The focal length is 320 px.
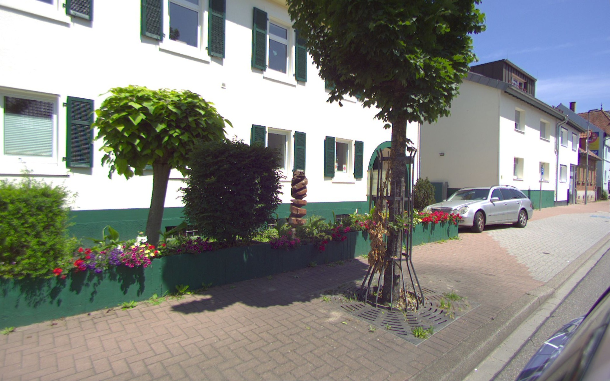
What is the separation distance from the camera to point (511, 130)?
1741 centimetres

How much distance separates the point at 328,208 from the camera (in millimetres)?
12327

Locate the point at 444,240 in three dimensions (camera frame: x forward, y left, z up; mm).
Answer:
(7825, -3556, -1278)

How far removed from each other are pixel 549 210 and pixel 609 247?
13045 millimetres

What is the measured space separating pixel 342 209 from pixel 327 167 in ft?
5.96

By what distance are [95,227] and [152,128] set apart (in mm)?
3781

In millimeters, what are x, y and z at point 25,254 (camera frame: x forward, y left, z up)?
(5665, 4946, -1174)

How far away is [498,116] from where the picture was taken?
16771 mm

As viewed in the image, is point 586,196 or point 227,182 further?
point 586,196

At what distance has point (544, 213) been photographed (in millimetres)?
17295

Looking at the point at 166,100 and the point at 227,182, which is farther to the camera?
the point at 166,100

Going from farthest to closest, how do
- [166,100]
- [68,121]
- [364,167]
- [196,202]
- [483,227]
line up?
[364,167] > [483,227] > [68,121] > [166,100] > [196,202]

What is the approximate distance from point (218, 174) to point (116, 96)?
2.38m

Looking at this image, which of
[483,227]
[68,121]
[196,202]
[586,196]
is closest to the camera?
[196,202]

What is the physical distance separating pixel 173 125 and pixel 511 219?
1099cm

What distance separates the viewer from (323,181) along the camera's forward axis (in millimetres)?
12228

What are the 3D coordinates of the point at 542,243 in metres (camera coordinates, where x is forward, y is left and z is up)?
(8.12, -6.21, -1.42)

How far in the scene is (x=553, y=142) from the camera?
72.6 feet

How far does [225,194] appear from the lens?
4001 millimetres

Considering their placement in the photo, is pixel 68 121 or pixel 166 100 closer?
pixel 166 100

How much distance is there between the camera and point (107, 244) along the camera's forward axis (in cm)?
667

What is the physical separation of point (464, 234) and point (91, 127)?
9.16 m

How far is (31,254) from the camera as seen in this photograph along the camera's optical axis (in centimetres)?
579
